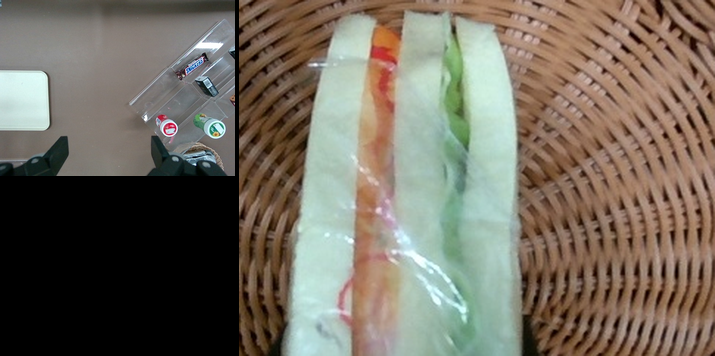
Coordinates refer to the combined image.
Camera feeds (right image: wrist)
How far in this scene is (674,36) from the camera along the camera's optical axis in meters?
0.182

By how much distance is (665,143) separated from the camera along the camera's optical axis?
19.4cm

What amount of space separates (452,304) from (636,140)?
0.332 ft

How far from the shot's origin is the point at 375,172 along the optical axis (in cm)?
12.7

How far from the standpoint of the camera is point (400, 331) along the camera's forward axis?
117mm

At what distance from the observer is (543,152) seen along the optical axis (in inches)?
7.61

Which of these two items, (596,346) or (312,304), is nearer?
(312,304)

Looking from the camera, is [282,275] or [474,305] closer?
[474,305]

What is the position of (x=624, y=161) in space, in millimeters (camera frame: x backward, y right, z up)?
(-197, 50, 6)

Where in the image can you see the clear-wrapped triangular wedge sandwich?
(403, 268)

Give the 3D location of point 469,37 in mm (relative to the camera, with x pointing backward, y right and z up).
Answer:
(-148, -2, 37)

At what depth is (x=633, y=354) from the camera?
0.214 meters

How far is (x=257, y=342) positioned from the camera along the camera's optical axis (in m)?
0.201

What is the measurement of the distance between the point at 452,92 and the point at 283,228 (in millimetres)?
91

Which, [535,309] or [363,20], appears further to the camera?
[535,309]

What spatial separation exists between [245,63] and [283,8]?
22 mm

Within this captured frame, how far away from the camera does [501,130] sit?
0.137 meters

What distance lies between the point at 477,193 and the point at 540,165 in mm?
70
